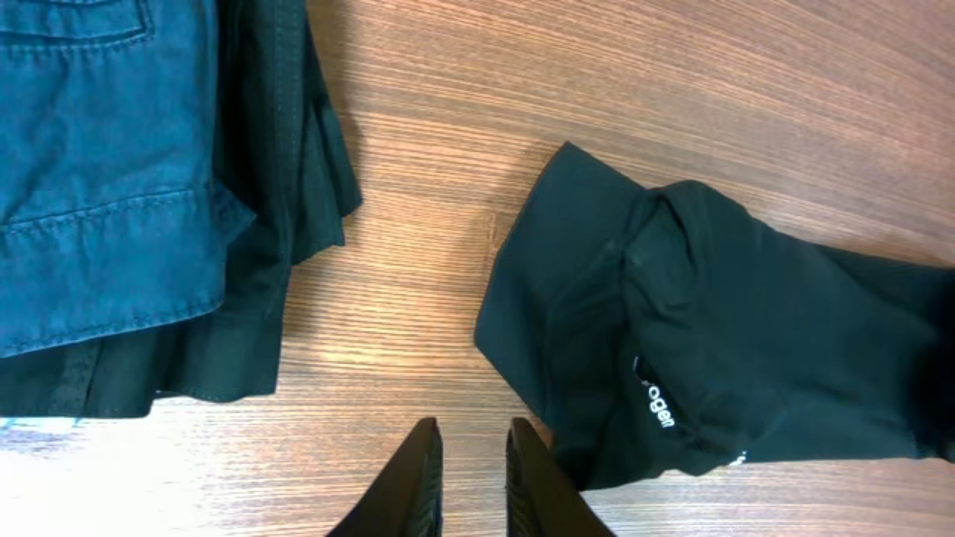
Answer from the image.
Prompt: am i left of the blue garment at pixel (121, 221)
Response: no

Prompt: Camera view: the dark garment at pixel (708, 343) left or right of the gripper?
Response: right

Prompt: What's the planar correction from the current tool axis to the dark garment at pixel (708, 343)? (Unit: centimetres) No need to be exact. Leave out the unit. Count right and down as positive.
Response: [15, 11]

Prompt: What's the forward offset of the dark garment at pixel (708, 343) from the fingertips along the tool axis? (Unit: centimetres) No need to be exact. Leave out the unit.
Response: 19

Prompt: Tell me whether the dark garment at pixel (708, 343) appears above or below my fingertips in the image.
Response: above

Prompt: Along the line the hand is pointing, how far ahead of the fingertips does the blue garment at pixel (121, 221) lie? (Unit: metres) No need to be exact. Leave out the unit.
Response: 0.07

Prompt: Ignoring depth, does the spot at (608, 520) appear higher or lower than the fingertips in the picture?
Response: lower

